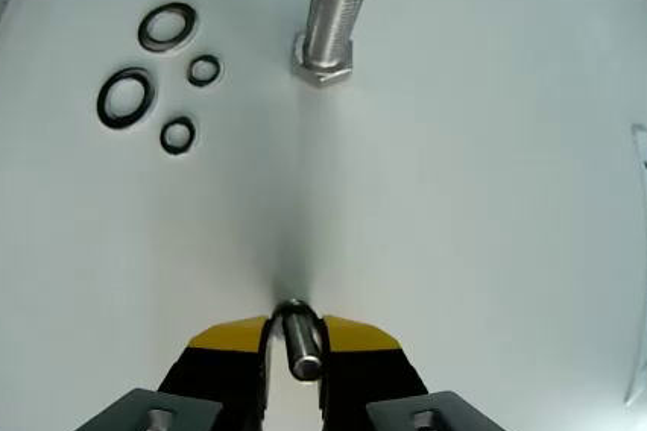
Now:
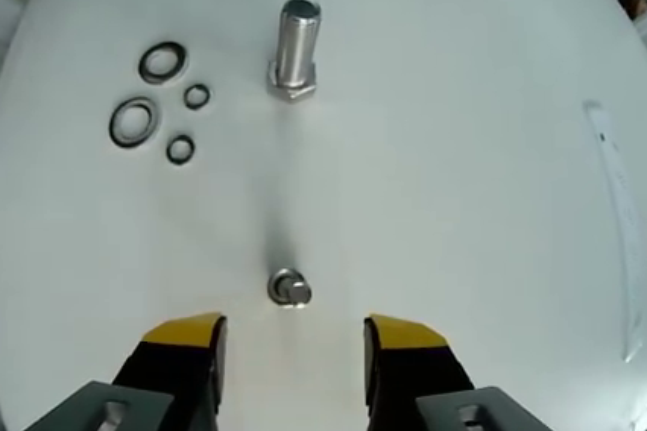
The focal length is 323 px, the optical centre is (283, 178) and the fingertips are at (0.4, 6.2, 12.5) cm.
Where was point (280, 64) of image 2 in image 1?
[309, 38]
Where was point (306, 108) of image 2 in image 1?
[337, 94]
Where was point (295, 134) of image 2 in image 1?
[323, 124]
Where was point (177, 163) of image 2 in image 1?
[172, 151]
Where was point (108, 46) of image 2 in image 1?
[110, 7]
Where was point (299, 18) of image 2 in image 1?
out of view
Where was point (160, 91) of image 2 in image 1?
[160, 61]
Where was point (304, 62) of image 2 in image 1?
[340, 39]
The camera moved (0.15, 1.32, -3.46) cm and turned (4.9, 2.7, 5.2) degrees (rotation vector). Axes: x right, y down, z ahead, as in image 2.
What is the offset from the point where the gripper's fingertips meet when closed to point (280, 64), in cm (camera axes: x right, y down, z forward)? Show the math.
Same point in image 1: (309, 38)
Lens distortion: small
With the camera's turn undone = (309, 38) rotated by (-4.9, -2.7, -5.2) degrees = (282, 69)
Disparity in y = 69 - 64 = 5 px, too small to triangulate
Depth by eye ≈ 17.4 cm
Right of the camera ≈ -0.2 cm
Down from the camera ≈ -6.4 cm
From the fingertips = (right, down, depth) - fingertips = (-0.2, -6.4, 17.4) - (0.4, 6.2, 12.5) = (-0.6, -12.6, 4.9) cm
Is that point where the fingertips would close? no
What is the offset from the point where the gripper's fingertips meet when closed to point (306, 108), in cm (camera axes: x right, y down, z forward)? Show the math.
Same point in image 1: (337, 94)
Lens distortion: too large to triangulate
Depth by eye ≈ 19.5 cm
Right of the camera = (x - centre x) · depth / focal length = (306 - 283) · 19.5 / 323 = 1.4 cm
Down from the camera = (y - centre y) · depth / focal length = (108 - 178) · 19.5 / 323 = -4.2 cm
From the fingertips = (right, down, depth) - fingertips = (1.4, -4.2, 19.5) - (0.4, 6.2, 12.5) = (1.0, -10.4, 7.0) cm
Is that point where the fingertips would close? no
